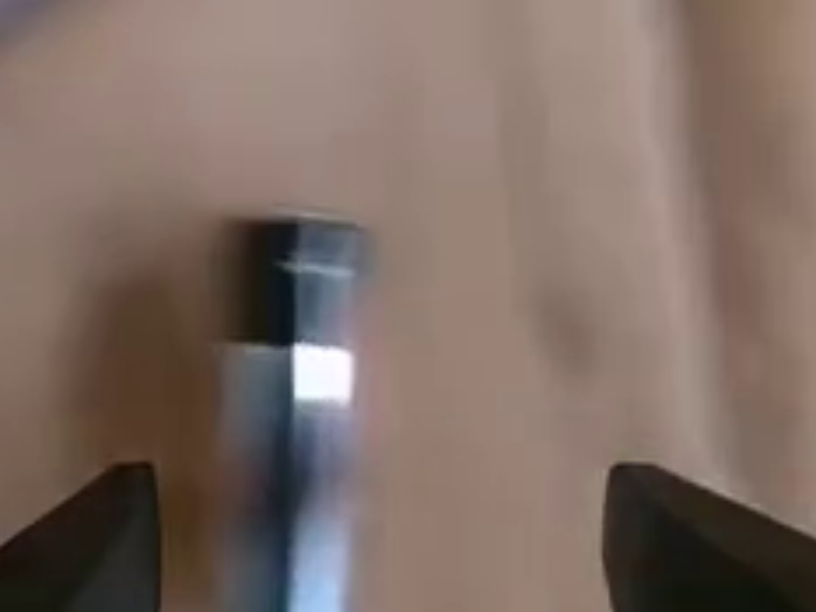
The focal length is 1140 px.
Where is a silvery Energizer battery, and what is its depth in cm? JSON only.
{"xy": [299, 257], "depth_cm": 11.8}
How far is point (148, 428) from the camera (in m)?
0.125
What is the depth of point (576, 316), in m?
0.124
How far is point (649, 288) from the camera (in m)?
0.124
